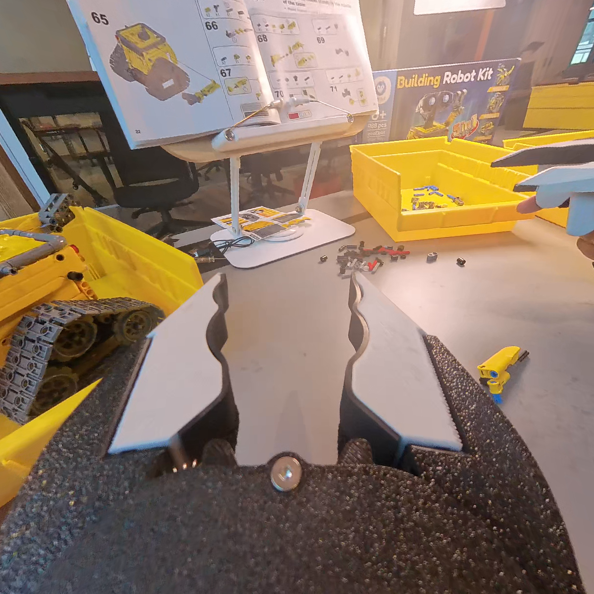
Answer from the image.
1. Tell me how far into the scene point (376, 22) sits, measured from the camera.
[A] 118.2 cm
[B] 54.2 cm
[B]
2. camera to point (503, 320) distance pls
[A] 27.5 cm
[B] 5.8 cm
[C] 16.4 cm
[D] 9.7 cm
[A]
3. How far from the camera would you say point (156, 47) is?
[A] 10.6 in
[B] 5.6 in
[A]
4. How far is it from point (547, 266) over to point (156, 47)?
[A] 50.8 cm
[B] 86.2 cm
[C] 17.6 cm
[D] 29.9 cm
[A]
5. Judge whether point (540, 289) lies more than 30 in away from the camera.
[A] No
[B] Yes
[A]
